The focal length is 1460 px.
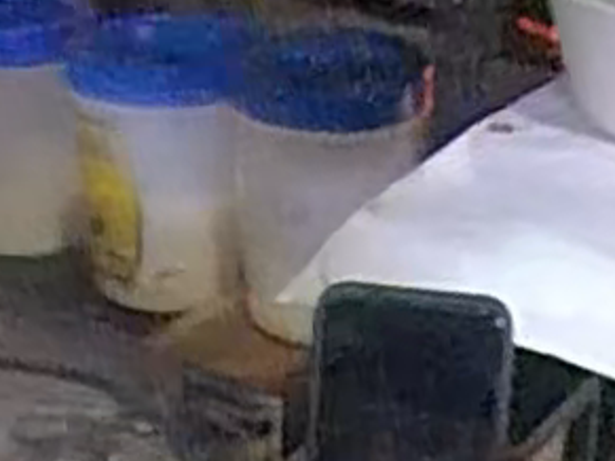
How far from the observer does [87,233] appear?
1297 mm

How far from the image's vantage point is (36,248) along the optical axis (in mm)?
1372

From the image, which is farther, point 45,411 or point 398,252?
point 45,411

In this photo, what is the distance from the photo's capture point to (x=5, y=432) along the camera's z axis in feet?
2.714

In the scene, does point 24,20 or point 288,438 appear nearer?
point 288,438

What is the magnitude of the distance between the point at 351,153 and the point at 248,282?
208 mm

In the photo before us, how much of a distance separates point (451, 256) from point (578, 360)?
96 mm

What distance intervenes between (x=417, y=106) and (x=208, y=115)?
0.172 metres

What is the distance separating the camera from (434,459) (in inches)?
25.60

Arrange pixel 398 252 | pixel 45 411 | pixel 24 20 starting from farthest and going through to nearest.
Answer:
pixel 24 20 → pixel 45 411 → pixel 398 252

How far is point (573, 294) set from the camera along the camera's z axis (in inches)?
28.39

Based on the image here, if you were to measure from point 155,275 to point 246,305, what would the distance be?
12.5 cm

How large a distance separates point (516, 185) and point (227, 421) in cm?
21.2

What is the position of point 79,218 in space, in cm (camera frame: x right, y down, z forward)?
(-20.4, -1.0, 130.4)

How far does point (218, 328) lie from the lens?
1256 mm

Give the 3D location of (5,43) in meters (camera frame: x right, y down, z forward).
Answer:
(-0.304, -0.188, 1.469)

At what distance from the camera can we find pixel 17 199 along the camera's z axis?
136.4 cm

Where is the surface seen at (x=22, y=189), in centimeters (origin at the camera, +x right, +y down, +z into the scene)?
(-26.4, -3.8, 135.0)

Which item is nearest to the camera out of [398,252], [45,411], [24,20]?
[398,252]

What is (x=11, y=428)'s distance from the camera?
32.73 inches

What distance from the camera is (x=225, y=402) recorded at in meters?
0.850

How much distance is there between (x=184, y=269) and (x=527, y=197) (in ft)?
1.821
